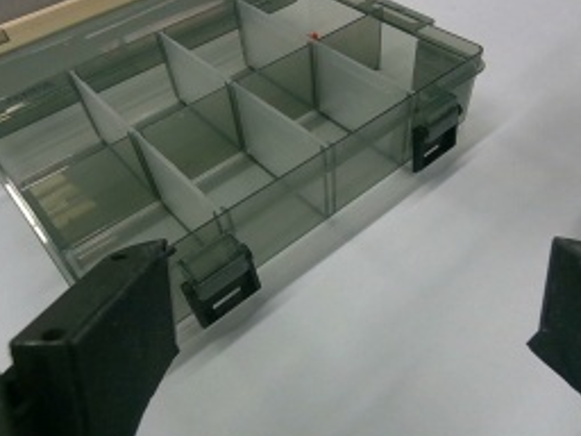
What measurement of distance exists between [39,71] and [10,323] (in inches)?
7.03

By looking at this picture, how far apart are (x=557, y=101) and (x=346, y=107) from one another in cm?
12.0

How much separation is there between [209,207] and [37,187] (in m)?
0.07

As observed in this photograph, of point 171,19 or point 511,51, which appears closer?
point 511,51

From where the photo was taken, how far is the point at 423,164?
0.22 m

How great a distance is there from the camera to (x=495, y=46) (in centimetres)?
30.3

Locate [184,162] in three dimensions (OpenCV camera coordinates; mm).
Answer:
(-48, -25, 228)

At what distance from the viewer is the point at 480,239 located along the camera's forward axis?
0.20 metres

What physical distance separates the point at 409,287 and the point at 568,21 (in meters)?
0.24

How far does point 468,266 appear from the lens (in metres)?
0.20

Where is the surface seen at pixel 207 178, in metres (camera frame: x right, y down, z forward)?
(-0.039, -0.019, 0.239)

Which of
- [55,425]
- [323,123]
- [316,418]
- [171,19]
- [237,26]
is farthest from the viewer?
[171,19]

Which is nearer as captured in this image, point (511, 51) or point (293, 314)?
point (293, 314)

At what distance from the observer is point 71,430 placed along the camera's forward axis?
0.07 meters

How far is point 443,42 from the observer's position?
0.765ft

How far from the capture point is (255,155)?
0.789 ft

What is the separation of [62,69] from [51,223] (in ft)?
0.51

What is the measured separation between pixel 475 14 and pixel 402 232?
0.20 metres

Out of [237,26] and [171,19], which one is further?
[171,19]

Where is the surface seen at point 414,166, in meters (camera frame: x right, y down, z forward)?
(0.057, -0.023, 0.223)

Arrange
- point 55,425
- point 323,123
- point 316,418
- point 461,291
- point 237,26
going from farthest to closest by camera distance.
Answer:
point 237,26 → point 323,123 → point 461,291 → point 316,418 → point 55,425

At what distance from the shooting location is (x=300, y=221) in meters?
0.20

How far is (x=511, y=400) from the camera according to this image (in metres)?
0.16
